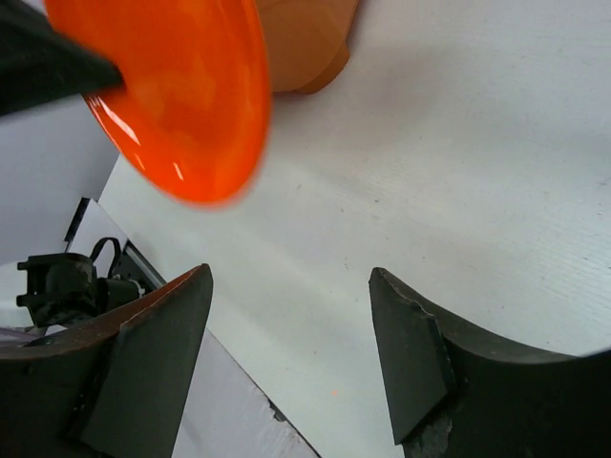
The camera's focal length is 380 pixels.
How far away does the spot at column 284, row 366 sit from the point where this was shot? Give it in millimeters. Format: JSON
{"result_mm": 371}
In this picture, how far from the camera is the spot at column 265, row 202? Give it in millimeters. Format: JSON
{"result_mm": 440}
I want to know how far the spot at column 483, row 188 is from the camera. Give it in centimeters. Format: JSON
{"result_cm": 29.5}
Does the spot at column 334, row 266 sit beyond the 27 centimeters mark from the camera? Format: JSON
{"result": true}
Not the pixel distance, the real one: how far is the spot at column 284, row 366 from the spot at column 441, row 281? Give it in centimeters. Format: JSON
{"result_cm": 17.5}
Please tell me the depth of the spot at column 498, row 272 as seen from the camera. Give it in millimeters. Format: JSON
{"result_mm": 275}
